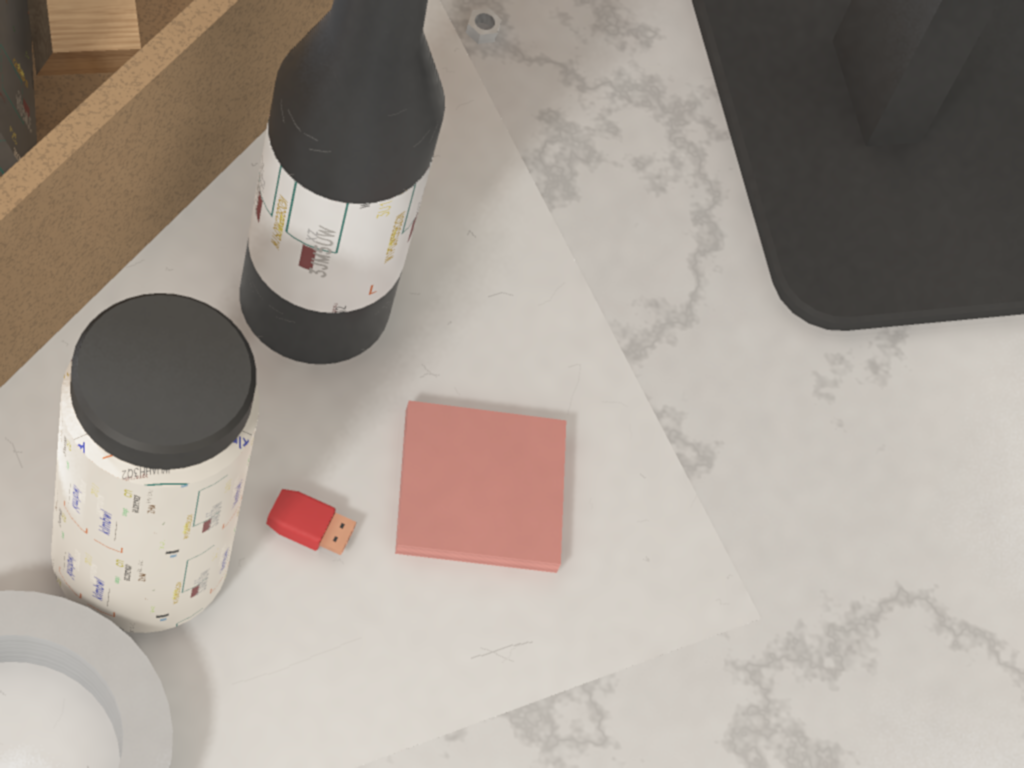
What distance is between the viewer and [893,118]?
1.096m

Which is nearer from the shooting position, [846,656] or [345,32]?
[345,32]

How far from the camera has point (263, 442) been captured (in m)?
1.004

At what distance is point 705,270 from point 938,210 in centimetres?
10.5

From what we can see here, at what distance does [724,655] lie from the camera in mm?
995

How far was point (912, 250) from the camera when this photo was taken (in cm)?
109.0

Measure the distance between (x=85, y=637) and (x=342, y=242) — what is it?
167 millimetres

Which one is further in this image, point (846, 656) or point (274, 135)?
point (846, 656)

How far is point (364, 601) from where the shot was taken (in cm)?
97.9

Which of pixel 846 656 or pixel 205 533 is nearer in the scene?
pixel 205 533

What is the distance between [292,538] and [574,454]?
118 mm

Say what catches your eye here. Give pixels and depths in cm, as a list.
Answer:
- plug [309, 522]: 98.0 cm
- tile [481, 487]: 100.2 cm

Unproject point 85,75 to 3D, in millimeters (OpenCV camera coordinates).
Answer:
(-172, -125, 1067)

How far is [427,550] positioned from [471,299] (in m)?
0.117

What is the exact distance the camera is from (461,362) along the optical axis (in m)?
1.036

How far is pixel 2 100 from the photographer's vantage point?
94.3cm

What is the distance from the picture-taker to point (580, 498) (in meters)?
1.016

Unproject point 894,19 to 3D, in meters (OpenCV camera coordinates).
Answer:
(0.155, -0.148, 1.070)
